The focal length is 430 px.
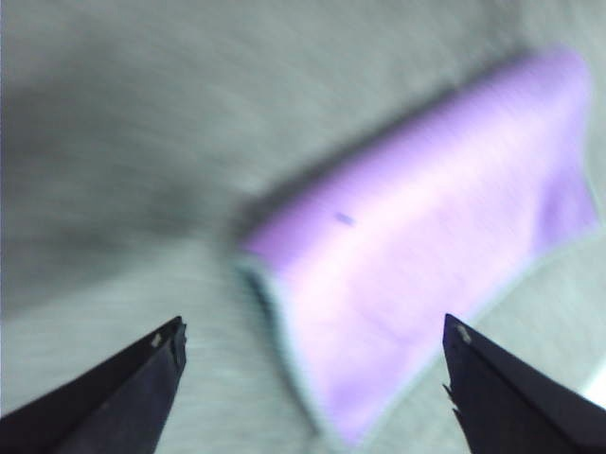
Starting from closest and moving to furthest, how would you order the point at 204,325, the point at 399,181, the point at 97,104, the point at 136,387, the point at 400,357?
the point at 136,387 → the point at 97,104 → the point at 204,325 → the point at 399,181 → the point at 400,357

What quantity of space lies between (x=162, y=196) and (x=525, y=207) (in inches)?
8.60

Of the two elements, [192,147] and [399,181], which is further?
[399,181]

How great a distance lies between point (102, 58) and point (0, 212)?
0.186 ft

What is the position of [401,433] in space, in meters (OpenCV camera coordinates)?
(0.050, 0.119, 0.248)

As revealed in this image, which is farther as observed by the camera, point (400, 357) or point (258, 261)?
point (400, 357)

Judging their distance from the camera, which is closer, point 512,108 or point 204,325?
point 204,325

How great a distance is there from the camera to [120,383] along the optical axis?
0.283 ft

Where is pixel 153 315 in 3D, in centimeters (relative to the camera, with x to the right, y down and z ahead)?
(-6.0, 3.3, 16.0)

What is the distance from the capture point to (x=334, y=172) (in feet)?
0.636

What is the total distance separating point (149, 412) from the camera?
9.8 centimetres

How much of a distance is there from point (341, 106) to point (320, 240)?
64 millimetres

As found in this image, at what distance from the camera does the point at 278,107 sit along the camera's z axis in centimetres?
17.4

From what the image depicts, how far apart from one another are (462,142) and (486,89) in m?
0.044

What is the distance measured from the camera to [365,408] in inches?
8.42

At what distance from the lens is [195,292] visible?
0.167 meters

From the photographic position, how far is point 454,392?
11.4 centimetres

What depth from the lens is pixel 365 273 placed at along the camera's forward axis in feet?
0.654

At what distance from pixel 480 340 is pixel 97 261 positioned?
123 millimetres

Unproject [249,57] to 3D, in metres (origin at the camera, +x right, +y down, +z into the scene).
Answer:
(-0.025, -0.064, 0.164)

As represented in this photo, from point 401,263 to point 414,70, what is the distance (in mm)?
95

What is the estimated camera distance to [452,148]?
0.697ft

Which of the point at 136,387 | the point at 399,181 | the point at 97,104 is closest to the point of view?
the point at 136,387
